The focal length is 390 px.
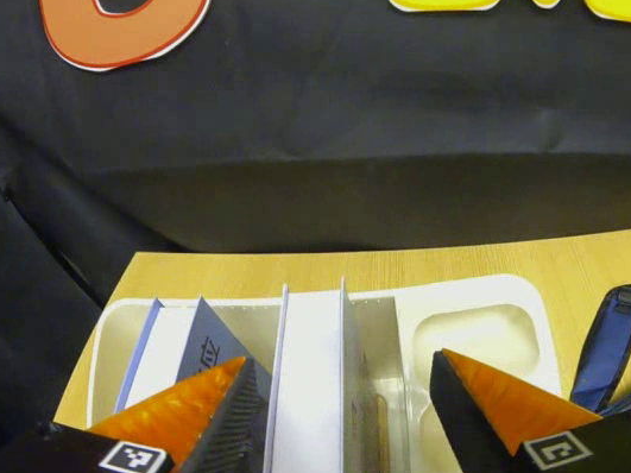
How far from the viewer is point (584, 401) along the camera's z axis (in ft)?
0.930

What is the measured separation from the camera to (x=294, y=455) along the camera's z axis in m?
0.140

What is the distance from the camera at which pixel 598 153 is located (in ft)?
1.176

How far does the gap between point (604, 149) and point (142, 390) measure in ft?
1.713

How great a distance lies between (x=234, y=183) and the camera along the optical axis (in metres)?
0.474

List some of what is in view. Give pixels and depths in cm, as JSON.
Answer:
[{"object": "cream plastic bookshelf", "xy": [479, 302], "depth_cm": 22.9}, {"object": "upright white book", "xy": [310, 415], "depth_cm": 15.5}]

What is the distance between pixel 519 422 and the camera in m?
0.085

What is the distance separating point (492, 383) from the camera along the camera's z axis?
0.111 meters

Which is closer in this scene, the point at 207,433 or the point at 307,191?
the point at 207,433

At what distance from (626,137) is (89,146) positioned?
0.735m

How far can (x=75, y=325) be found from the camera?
700 millimetres

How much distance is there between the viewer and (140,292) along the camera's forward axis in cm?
51.9

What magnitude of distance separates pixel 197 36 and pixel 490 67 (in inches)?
12.66

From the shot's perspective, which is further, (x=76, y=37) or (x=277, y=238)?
(x=277, y=238)

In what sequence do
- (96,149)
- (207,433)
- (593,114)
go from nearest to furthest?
(207,433) < (593,114) < (96,149)

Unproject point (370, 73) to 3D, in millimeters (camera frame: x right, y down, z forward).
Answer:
(57, -198, 364)

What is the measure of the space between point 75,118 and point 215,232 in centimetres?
28.5

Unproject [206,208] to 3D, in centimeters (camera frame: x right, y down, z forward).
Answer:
(-15.4, -4.2, 51.0)
